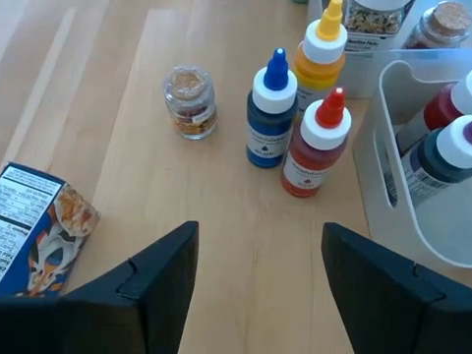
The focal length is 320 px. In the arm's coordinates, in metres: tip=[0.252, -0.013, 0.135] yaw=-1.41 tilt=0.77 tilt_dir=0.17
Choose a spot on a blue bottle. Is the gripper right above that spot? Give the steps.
Blue bottle: at (268, 113)
Spot straight below the gripper: (246, 283)
Offset right in the picture ≈ 0.014 m
Offset up in the picture ≈ 0.094 m
Picture right, in the arm's axes = (cos(yaw), sin(yaw)) = (cos(-1.41), sin(-1.41)) = (0.160, -0.987)
Picture up, in the arm's axes = (-sin(yaw), cos(yaw)) = (0.987, 0.160)
Move = offset right × picture right + offset up × picture up = 0.014 × (0.160, -0.987) + 0.094 × (0.987, 0.160) = (0.095, 0.001) m
New position = tip + move = (0.252, -0.013) + (0.095, 0.001) = (0.347, -0.012) m
Length of the move = √(0.095² + 0.001²) = 0.095 m
Lined up (within 0.02 m)? 0.095 ≥ 0.02, so no
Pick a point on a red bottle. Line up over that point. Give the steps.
Red bottle: at (314, 147)
Spot straight below the gripper: (246, 283)
Offset right in the picture ≈ 0.040 m
Offset up in the picture ≈ 0.068 m
Picture right, in the arm's axes = (cos(yaw), sin(yaw)) = (cos(-1.41), sin(-1.41)) = (0.160, -0.987)
Picture up, in the arm's axes = (-sin(yaw), cos(yaw)) = (0.987, 0.160)
Move = offset right × picture right + offset up × picture up = 0.040 × (0.160, -0.987) + 0.068 × (0.987, 0.160) = (0.074, -0.029) m
New position = tip + move = (0.252, -0.013) + (0.074, -0.029) = (0.326, -0.042) m
Length of the move = √(0.074² + (-0.029)²) = 0.079 m
Lined up to begin with (within 0.02 m)? 0.079 ≥ 0.02, so no
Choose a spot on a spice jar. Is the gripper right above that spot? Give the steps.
Spice jar: at (188, 98)
Spot straight below the gripper: (246, 283)
Offset right in the picture ≈ -0.042 m
Offset up in the picture ≈ 0.126 m
Picture right, in the arm's axes = (cos(yaw), sin(yaw)) = (cos(-1.41), sin(-1.41)) = (0.160, -0.987)
Picture up, in the arm's axes = (-sin(yaw), cos(yaw)) = (0.987, 0.160)
Move = offset right × picture right + offset up × picture up = -0.042 × (0.160, -0.987) + 0.126 × (0.987, 0.160) = (0.118, 0.062) m
New position = tip + move = (0.252, -0.013) + (0.118, 0.062) = (0.370, 0.049) m
Length of the move = √(0.118² + 0.062²) = 0.133 m
Lined up (within 0.02 m)? 0.133 ≥ 0.02, so no
